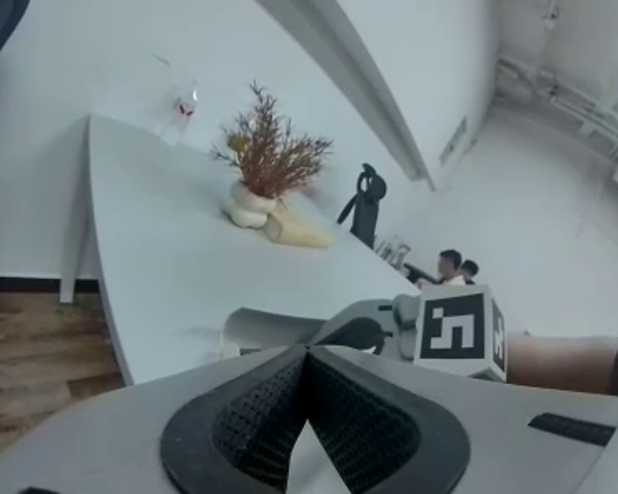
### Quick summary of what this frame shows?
A wide, tilted view from a gripper with black fingers over a white table holding a dried plant and a few other items, with another gripper bearing a black-and-white marker cube on the right and people in the background.

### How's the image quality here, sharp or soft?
Soft and low-res, slightly blurry.

### Hey, which is nearer the camera, the point at (473,191) or the point seen at (261,329)?
The point seen at (261,329).

### Please tell me the depth of the point at (406,282) as seen from the camera. Answer in m.
Approx. 0.97 m.

### Camera-to-point at (520,286) range? Answer in m.
Approx. 2.50 m.

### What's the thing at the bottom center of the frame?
It's a pair of black, textured gripper fingers.

### Is the point at (405,90) more in the foreground than the point at (241,383)? Write 1 for yes and 0 for no.
0

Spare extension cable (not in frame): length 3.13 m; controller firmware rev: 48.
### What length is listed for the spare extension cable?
The spare extension cable is listed as 3.13 m long.

